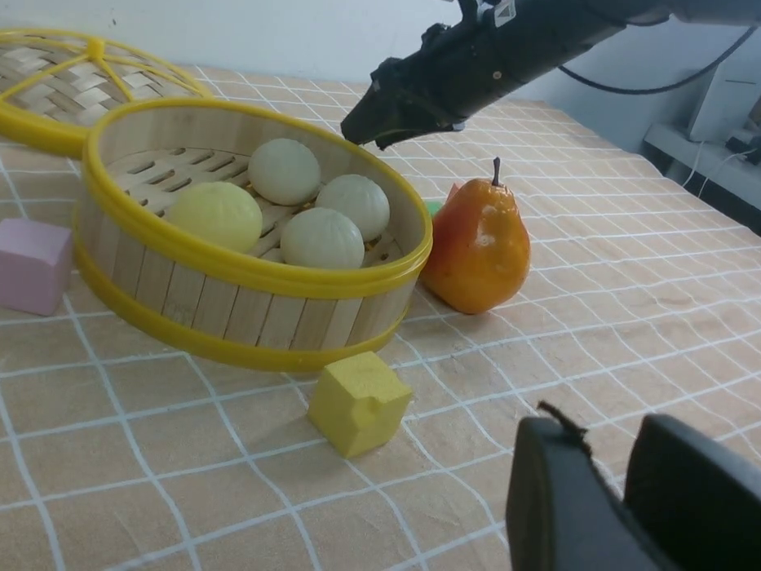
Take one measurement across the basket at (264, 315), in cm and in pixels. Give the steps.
Actual size ≈ 19.5 cm
Edges: (85, 185), (412, 290)
Size in the image = √((412 − 85)² + (290 − 185)²) = 343 px
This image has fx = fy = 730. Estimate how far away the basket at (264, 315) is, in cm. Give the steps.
Distance from the camera = focal length × actual size / size in the image = 730 × 19.5 / 343 = 41.5 cm
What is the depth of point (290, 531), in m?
0.317
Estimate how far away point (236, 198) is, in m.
0.427
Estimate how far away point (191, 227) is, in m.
0.414
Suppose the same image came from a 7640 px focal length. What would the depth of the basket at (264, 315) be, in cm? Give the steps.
Distance from the camera = focal length × actual size / size in the image = 7640 × 19.5 / 343 = 434.3 cm
